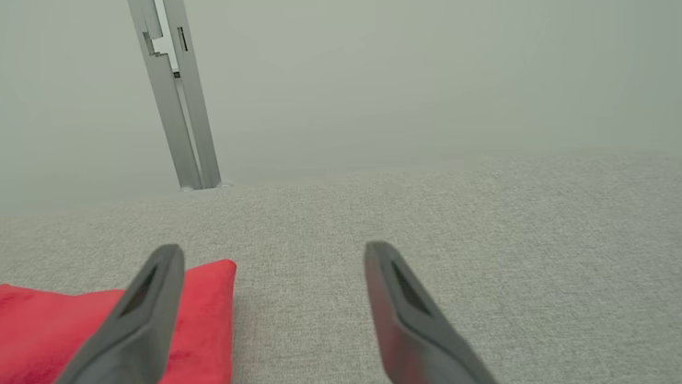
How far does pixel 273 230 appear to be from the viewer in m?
0.373

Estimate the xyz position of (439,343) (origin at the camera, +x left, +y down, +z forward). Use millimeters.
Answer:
(-17, 27, 83)

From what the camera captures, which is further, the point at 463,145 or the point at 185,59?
the point at 463,145

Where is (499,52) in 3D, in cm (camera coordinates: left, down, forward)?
(-23.0, -20.6, 73.8)

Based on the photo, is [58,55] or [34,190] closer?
[58,55]

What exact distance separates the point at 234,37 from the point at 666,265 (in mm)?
591

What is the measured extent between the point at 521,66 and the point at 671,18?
0.700 feet

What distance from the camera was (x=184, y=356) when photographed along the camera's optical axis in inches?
8.47

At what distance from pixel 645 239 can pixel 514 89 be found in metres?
0.464

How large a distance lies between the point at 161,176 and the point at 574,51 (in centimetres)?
68.4

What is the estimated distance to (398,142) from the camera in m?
0.786

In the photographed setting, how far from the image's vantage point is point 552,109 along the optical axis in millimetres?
788

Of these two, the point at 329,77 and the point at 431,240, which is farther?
the point at 329,77

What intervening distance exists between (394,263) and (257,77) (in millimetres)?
660

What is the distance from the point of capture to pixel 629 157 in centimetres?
49.0

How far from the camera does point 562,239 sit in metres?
0.348

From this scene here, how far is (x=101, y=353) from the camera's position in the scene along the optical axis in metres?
0.070

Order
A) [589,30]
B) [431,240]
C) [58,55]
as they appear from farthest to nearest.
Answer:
[589,30]
[58,55]
[431,240]

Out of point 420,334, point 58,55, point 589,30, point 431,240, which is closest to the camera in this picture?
point 420,334

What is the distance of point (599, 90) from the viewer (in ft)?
2.568

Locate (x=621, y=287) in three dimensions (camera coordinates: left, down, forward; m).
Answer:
(-0.167, 0.059, 0.301)

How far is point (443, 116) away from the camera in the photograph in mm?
775

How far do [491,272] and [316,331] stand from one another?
0.126m
